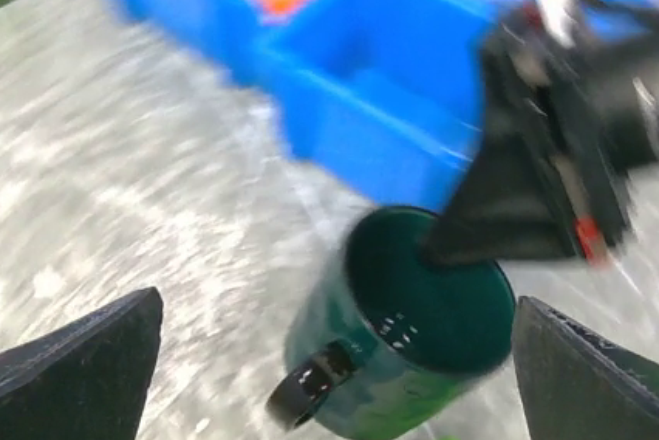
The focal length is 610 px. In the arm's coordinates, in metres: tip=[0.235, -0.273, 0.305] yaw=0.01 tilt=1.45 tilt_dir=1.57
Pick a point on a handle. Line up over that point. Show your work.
Handle: at (302, 392)
Spot straight below the gripper: (309, 417)
Offset right in the image ≈ -0.003 m
Offset up in the image ≈ 0.007 m
Image right, in the arm's axes = (cos(yaw), sin(yaw)) = (cos(0.01), sin(0.01)) = (1.000, 0.010)
Image up, in the arm's axes = (-sin(yaw), cos(yaw)) = (-0.010, 1.000)
Move = offset right × image right + offset up × image up = -0.003 × (1.000, 0.010) + 0.007 × (-0.010, 1.000) = (-0.003, 0.007) m
Goal = tip + move = (0.235, -0.273) + (-0.003, 0.007) = (0.232, -0.266) m
Distance to move = √((-0.003)² + 0.007²) = 0.008 m
Lined up before moving (within 0.02 m)? 0.008 < 0.02, so yes
